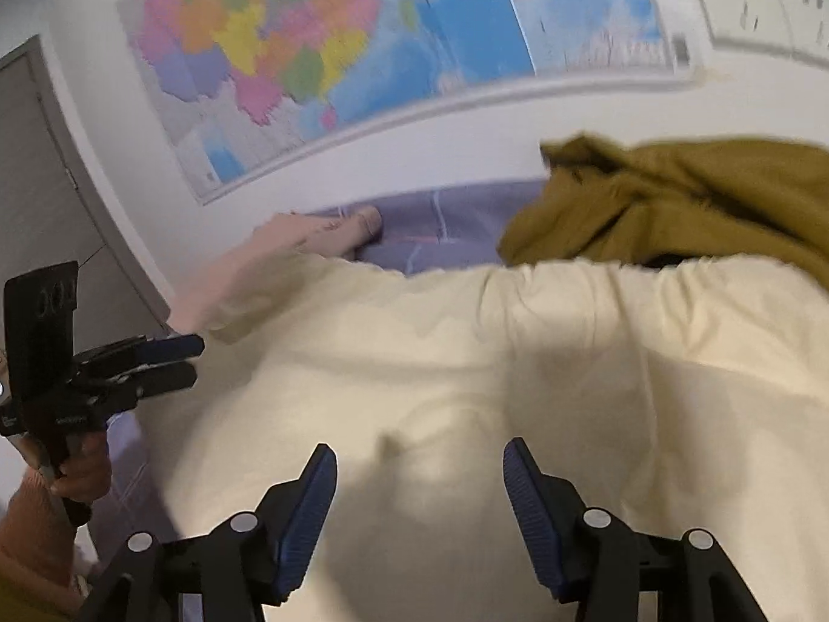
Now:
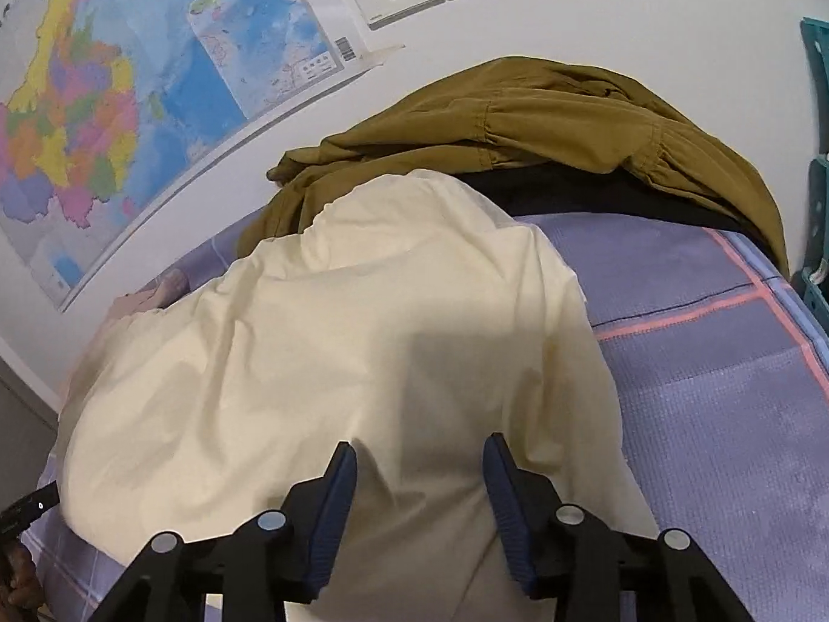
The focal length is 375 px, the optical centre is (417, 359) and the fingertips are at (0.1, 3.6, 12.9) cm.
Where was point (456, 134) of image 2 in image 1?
out of view
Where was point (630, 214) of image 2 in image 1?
out of view
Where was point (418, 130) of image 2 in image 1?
[804, 223]
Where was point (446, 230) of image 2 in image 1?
out of view
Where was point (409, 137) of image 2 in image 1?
[786, 220]
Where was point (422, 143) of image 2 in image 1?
[798, 237]
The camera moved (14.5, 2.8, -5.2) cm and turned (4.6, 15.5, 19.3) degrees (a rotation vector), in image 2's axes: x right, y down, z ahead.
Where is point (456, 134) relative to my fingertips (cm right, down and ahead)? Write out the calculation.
Same point in image 1: out of view, so can't triangulate
Depth by eye ≈ 20.2 cm
Right of the camera ≈ 2.4 cm
Down from the camera ≈ -14.0 cm
From the fingertips = (right, down, depth) - fingertips = (2.4, -14.0, 20.2) - (0.1, 3.6, 12.9) = (2.3, -17.6, 7.3) cm
If I closed now, would that point be between the fingertips? no
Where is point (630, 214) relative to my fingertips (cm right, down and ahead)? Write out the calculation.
Same point in image 1: out of view, so can't triangulate
Depth by eye ≈ 18.1 cm
Right of the camera ≈ 12.5 cm
Down from the camera ≈ -8.5 cm
From the fingertips = (right, down, depth) - fingertips = (12.5, -8.5, 18.1) - (0.1, 3.6, 12.9) = (12.4, -12.1, 5.2) cm
If I closed now, would that point be between the fingertips? no
